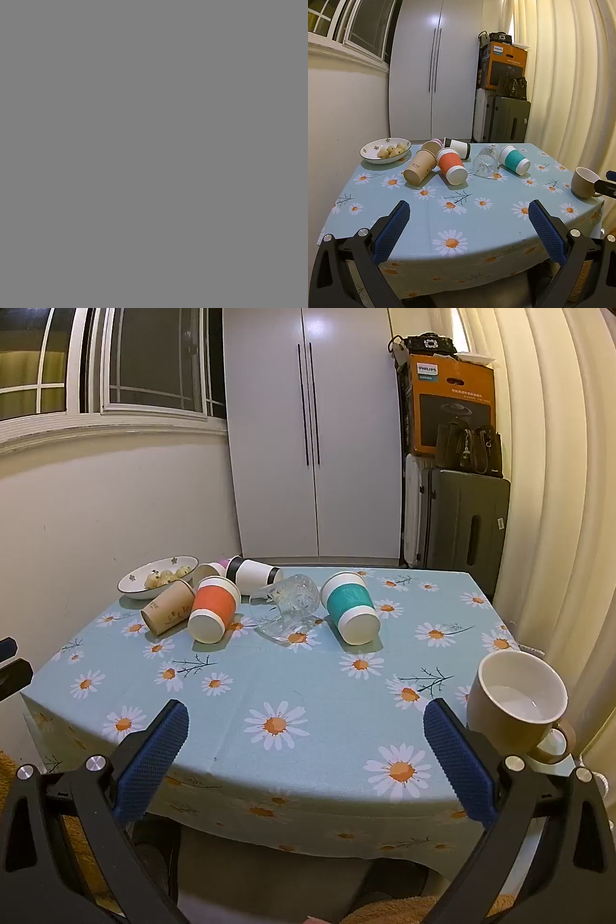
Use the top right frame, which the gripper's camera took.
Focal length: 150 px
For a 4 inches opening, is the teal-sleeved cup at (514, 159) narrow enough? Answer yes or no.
yes
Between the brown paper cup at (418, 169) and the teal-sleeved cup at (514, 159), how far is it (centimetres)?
28.5 centimetres
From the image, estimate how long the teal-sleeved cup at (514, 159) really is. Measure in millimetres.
108 millimetres
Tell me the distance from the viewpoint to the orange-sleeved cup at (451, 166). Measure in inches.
14.6 inches
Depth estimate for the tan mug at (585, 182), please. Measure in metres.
0.325 metres
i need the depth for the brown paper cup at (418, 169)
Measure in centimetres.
35.6 centimetres
